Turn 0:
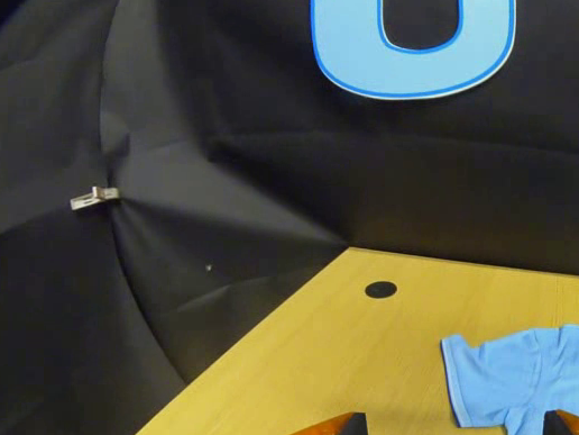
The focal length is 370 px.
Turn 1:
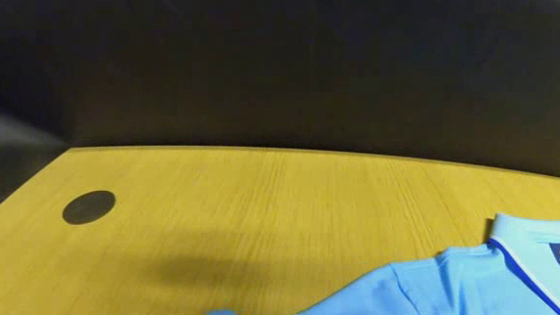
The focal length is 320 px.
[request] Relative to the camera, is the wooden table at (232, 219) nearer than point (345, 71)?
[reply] yep
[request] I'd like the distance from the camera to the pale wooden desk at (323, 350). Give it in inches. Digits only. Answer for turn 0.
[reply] 18.0
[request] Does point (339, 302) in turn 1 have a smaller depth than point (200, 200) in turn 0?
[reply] yep
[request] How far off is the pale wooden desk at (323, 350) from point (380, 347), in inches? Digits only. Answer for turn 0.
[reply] 3.1
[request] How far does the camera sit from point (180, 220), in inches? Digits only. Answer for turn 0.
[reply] 28.0
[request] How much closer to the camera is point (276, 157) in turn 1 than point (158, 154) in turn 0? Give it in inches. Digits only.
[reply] 13.9
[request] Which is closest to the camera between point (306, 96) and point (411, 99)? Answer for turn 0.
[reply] point (411, 99)
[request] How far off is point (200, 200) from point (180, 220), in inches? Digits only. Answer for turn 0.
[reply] 2.4
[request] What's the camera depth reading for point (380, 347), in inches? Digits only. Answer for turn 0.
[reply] 17.0
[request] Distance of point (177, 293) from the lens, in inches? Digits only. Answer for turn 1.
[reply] 6.3
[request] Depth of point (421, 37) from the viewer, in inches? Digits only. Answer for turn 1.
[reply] 8.9
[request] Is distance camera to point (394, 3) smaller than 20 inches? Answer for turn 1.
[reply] yep
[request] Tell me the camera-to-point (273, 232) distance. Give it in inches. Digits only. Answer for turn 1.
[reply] 8.4
